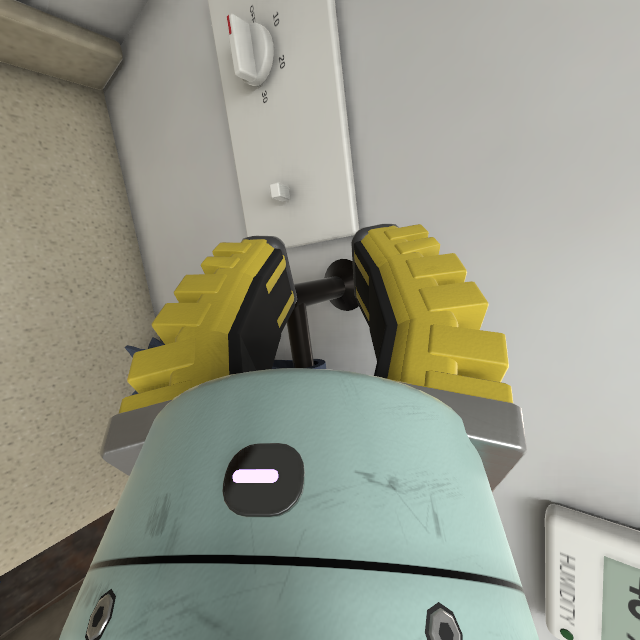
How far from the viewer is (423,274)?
86mm

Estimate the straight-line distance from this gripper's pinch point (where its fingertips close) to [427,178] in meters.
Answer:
0.113

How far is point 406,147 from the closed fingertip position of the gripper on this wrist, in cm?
12.4

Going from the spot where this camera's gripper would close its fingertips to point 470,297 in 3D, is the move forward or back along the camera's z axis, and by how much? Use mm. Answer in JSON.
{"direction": "back", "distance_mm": 40}

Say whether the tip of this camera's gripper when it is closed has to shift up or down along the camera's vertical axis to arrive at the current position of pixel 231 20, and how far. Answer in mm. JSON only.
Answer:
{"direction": "up", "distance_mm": 190}

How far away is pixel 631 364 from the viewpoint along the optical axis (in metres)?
0.143

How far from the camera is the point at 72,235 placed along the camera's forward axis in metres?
0.398

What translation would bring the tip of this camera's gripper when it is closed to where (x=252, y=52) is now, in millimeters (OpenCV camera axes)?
(-49, -178, 106)

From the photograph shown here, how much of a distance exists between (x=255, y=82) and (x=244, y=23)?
3.4 centimetres

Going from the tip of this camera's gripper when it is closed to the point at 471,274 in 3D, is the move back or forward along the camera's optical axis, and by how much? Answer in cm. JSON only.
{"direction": "forward", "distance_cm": 6.1}

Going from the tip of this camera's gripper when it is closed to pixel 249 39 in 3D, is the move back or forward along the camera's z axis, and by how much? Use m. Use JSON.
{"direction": "forward", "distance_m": 0.104}

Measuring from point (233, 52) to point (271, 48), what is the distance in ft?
0.088

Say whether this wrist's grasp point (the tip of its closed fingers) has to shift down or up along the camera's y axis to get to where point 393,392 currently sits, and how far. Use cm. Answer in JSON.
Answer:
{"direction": "down", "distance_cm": 2.5}

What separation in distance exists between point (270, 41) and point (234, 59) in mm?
28

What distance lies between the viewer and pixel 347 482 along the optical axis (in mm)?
36

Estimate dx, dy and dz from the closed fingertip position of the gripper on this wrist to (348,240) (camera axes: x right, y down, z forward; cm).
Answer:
(2.0, -4.4, 10.9)

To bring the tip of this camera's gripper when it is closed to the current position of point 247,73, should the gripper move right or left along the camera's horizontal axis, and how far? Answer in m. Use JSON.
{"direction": "left", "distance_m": 0.052}

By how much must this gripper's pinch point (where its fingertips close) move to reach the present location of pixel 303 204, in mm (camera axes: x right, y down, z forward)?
(-13, -74, 119)

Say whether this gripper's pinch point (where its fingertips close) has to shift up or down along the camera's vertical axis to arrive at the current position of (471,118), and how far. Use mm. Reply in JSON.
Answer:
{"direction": "up", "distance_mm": 91}

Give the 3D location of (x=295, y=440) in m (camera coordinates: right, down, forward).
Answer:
(-0.003, 0.015, 0.039)
